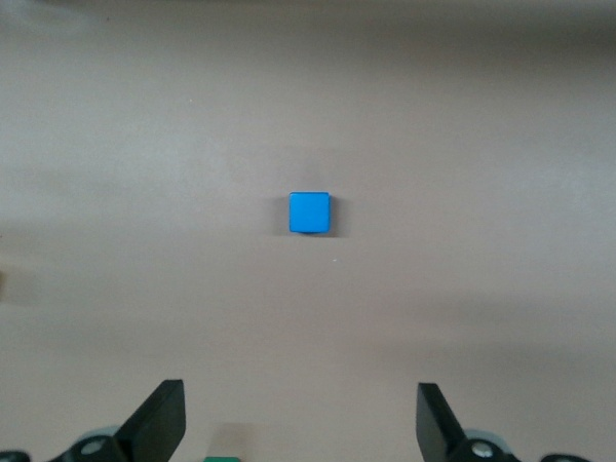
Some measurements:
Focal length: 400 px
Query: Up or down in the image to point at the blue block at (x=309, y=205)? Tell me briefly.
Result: Up, in the image.
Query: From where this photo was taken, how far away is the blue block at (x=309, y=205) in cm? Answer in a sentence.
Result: It's 49.3 centimetres away.
